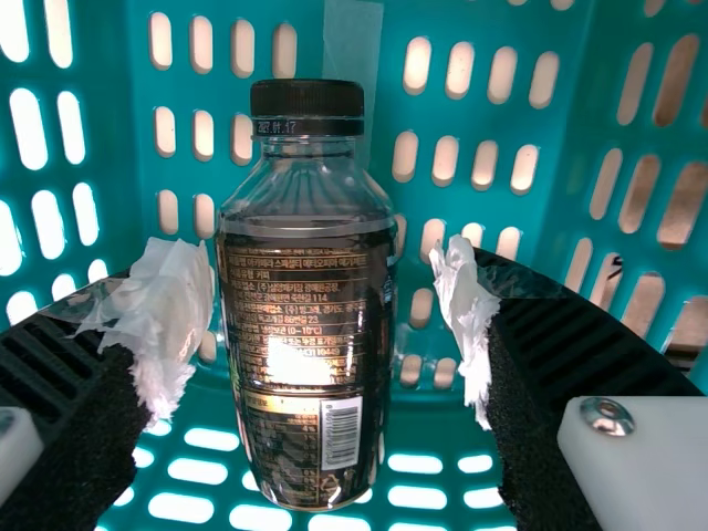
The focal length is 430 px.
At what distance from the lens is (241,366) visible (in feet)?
0.494

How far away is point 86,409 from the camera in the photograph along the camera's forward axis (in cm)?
7.8

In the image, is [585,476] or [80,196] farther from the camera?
[80,196]

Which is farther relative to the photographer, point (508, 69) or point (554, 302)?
point (508, 69)

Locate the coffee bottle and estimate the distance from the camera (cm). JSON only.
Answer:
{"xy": [306, 333], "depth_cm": 14.0}

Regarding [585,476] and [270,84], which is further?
[270,84]

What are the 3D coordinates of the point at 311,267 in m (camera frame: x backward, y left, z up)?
(-0.134, 0.013, -0.003)

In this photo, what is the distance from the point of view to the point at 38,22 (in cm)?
14.1

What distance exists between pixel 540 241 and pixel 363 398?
114mm

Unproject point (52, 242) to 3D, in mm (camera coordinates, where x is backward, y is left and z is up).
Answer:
(-164, 116, 6)

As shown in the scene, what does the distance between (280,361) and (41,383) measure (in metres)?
0.073

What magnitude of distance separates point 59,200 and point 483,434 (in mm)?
216

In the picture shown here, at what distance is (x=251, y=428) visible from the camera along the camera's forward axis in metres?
0.159

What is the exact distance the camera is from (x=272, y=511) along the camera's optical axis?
18.0cm

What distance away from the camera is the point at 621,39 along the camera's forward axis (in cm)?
16.0

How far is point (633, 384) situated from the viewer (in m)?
0.077

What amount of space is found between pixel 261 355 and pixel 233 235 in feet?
0.135

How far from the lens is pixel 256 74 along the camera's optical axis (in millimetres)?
183
